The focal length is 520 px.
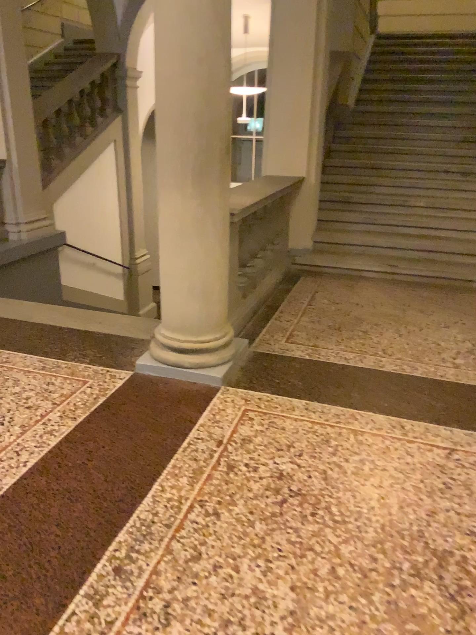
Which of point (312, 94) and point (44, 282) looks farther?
point (312, 94)

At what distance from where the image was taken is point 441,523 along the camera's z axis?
193 centimetres

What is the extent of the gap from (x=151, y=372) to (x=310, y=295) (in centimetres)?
184

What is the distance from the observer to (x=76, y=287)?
379 centimetres

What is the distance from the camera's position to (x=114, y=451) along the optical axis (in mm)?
2295

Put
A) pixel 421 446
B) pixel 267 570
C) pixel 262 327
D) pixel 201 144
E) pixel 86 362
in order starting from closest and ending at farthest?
pixel 267 570
pixel 421 446
pixel 201 144
pixel 86 362
pixel 262 327

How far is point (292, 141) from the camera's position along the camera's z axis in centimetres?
477

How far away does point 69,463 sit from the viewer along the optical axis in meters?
2.20

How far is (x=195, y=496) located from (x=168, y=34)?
2.04 m

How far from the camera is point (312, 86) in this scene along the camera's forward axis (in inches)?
184

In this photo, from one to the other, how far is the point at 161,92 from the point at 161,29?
0.88ft

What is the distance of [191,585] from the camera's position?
165 cm

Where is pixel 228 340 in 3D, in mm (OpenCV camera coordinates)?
(-50, 166, 2969)

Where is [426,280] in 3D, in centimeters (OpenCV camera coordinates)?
(173, -28, 480)

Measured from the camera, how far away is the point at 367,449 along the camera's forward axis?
2348 millimetres

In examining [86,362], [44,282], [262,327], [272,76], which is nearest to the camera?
[86,362]

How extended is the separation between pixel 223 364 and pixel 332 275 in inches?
90.6

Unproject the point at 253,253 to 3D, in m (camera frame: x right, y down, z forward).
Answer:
(0.12, -0.43, 3.95)

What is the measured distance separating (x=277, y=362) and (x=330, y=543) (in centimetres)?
142

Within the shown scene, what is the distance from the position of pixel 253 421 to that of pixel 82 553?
1.02 meters

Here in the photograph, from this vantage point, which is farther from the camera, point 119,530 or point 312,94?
point 312,94

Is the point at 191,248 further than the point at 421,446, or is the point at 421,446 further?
the point at 191,248

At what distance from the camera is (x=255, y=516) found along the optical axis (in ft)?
6.37
